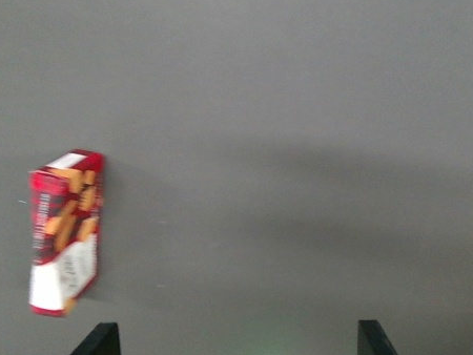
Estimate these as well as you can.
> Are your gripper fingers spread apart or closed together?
Spread apart
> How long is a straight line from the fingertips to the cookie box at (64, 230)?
From the fingertips, the distance to the cookie box at (64, 230) comes to 43.6 cm.
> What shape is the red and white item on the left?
It is a long rectangular block.
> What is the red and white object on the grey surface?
A box of cookies
